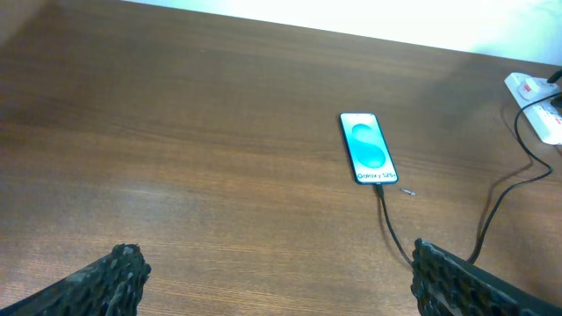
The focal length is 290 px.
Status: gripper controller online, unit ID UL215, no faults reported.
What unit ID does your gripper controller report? UL215
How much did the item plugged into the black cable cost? I can't tell from the photo.
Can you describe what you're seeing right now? I see a brown wooden table with a flat light-blue and white rectangular device attached to a black cable, a white object that looks like a power strip at the right edge, and dark gripper fingers at the bottom.
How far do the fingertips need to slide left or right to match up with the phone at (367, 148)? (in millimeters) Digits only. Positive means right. 154
